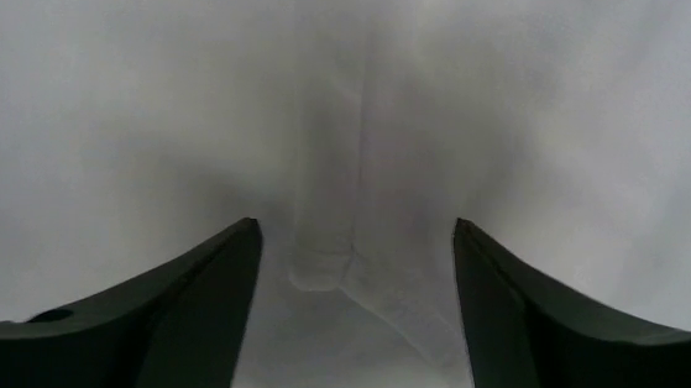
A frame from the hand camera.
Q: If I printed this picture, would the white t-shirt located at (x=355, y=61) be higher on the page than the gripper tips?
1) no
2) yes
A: 2
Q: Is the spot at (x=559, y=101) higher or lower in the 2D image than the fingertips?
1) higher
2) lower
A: 1
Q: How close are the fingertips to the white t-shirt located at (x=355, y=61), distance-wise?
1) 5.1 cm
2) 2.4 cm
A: 1
